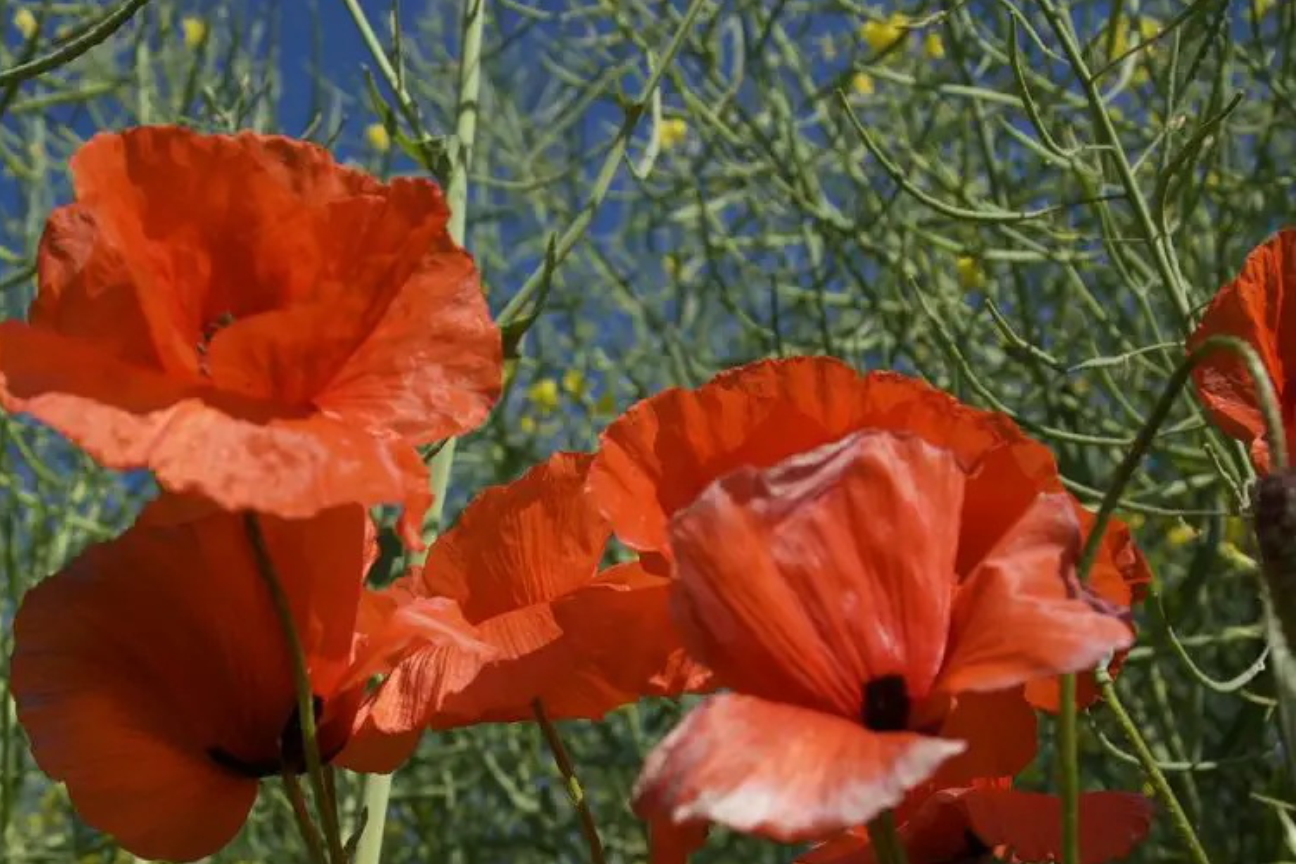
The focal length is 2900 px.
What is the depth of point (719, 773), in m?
0.369
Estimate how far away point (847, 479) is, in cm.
40.1
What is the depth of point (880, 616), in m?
0.402
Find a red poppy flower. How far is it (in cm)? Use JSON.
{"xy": [828, 415], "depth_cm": 44.1}
